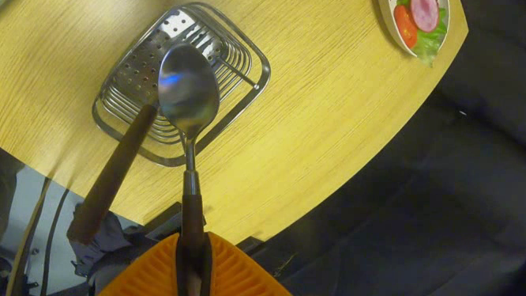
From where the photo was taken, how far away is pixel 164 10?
187mm

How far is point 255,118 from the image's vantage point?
0.959 feet

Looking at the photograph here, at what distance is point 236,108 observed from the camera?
27.5cm

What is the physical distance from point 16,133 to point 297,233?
1.590 ft

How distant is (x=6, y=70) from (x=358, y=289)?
0.651m

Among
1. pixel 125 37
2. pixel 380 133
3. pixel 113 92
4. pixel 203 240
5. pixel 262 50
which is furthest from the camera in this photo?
pixel 380 133

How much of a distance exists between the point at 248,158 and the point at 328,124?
0.394 ft

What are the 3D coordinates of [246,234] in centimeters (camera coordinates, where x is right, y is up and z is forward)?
(-2.1, -17.1, 42.8)

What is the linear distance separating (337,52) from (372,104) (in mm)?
117

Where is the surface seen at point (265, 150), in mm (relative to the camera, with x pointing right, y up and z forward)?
(4, -4, 328)

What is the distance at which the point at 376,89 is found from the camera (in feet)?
1.139

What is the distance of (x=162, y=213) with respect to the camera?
0.332 metres

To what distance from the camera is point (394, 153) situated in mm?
465

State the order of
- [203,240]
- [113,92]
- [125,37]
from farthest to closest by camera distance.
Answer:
[113,92], [125,37], [203,240]

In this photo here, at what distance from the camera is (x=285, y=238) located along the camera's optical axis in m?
0.465

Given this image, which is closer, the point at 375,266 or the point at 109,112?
the point at 109,112

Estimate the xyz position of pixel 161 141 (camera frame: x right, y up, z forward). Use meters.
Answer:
(-0.111, 0.007, 0.268)

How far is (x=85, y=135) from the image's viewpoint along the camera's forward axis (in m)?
0.223

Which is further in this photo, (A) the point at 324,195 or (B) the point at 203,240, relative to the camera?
(A) the point at 324,195

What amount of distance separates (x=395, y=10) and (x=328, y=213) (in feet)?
1.306

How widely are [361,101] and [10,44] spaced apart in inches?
16.83

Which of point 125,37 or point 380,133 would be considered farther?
point 380,133

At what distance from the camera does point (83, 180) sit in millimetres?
251
